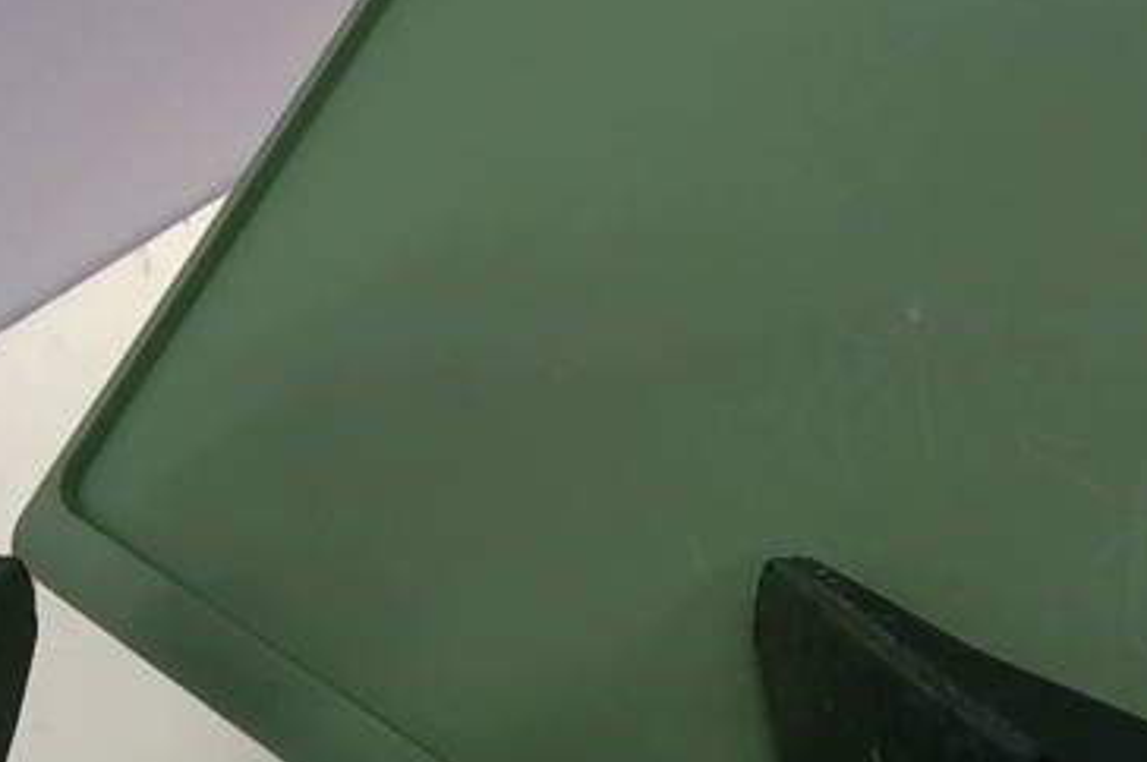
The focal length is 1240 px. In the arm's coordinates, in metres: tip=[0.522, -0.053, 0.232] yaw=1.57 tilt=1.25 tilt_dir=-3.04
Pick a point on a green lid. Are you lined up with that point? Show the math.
Green lid: at (871, 136)
Where the gripper would land if lowered straight down: (439, 616)
Gap right in the picture ~ 0.062 m
Gap up in the picture ~ 0.061 m
Picture right, in the arm's axes = (cos(yaw), sin(yaw)) = (cos(1.57), sin(1.57)) = (0.001, 1.000)
Picture up, in the arm's axes = (-sin(yaw), cos(yaw)) = (-1.000, 0.001)
Move = gap right * picture right + gap up * picture up = 0.062 * (0.001, 1.000) + 0.061 * (-1.000, 0.001) = (-0.061, 0.062) m
Target = tip + move = (0.522, -0.053) + (-0.061, 0.062) = (0.461, 0.009) m
Distance to move = sqrt((-0.061)**2 + 0.062**2) = 0.087 m
Lined up (within 0.02 m)? 0.087 >= 0.02, so no
